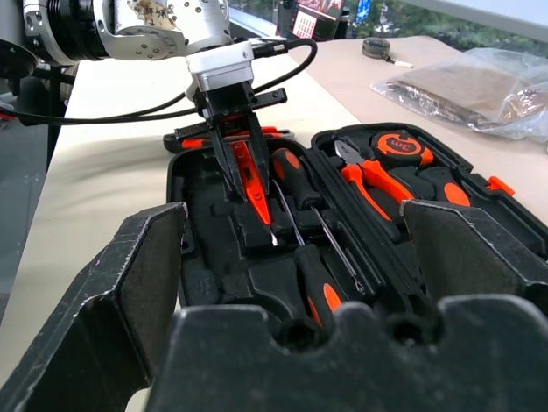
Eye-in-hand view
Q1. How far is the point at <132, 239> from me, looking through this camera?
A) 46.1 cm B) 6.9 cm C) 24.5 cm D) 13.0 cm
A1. B

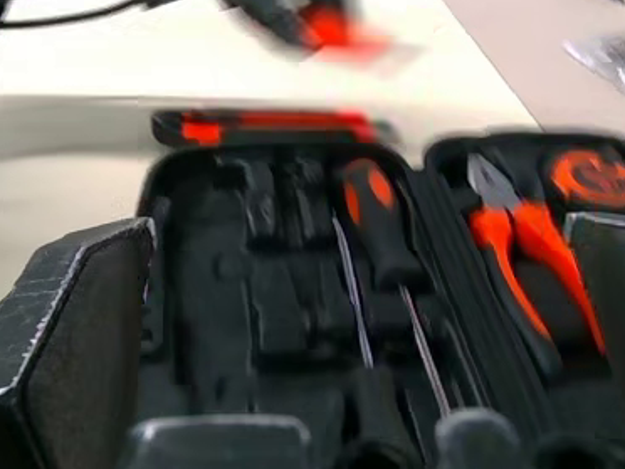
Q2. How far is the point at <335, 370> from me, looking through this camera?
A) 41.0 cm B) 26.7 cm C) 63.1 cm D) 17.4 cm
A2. B

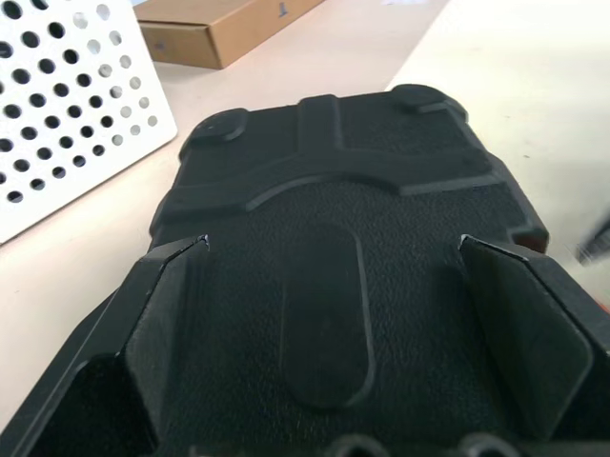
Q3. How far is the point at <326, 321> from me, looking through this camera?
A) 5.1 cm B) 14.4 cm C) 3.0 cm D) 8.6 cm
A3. D

